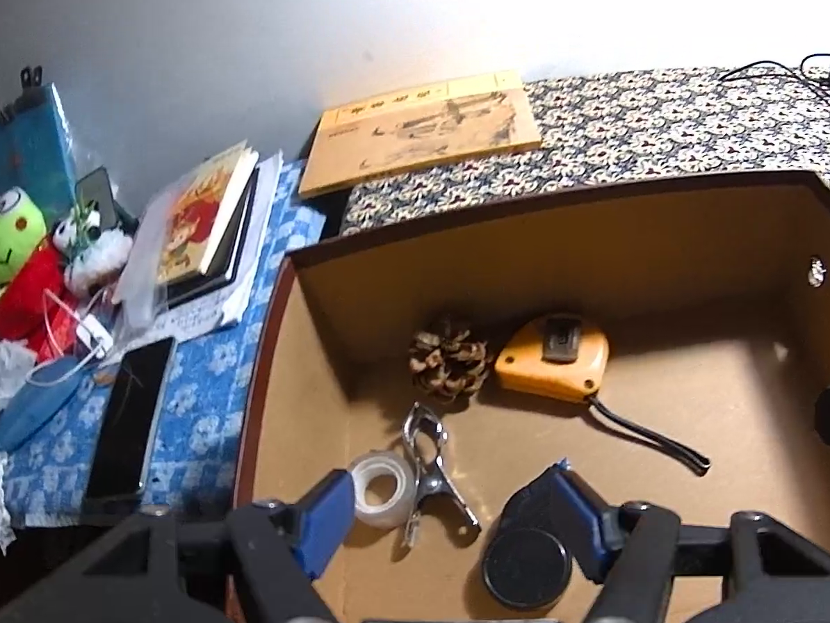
Input: closer one? the brown cardboard box near (x=692, y=270) / the patterned cloth near (x=194, y=458)
Output: the brown cardboard box
Input: Jaw opening for the pine cone near (x=448, y=364)?
Output: 4.8 cm
Input: How far away does the pine cone near (x=448, y=364) sit from the point where this was shot?
Output: 30.3 cm
Input: Tell me how far into the scene the wide tape roll near (x=375, y=464) sits, measured from the camera.
Output: 28.7 cm
